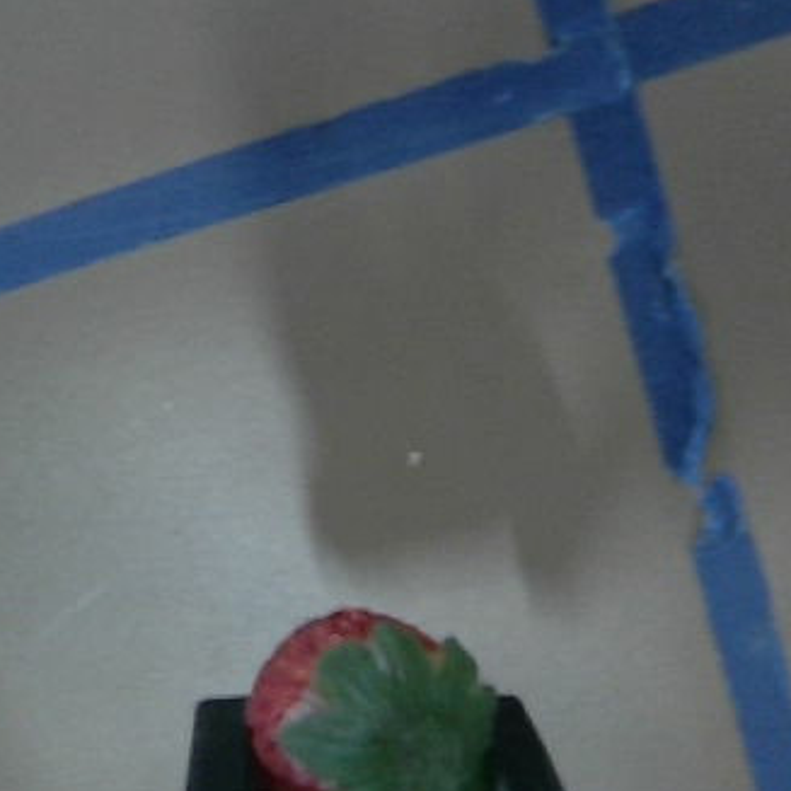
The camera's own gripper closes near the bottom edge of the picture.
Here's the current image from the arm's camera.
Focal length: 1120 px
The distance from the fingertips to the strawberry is 0.03 m.
